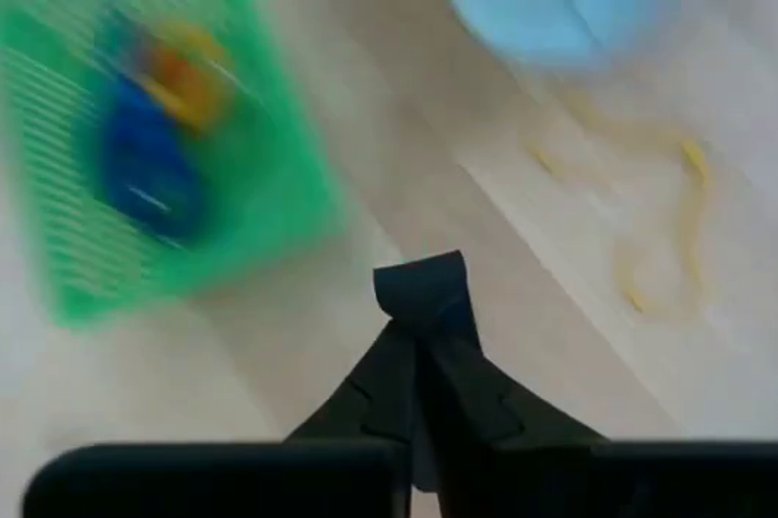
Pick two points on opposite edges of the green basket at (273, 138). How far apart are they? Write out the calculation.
Physical size ≈ 15.1 cm
Edges: (13, 170), (289, 85)
Size in the image = √((289 − 13)² + (170 − 85)²) = 289 px
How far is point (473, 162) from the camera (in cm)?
22.0
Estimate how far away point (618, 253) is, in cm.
20.7
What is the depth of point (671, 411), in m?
0.19
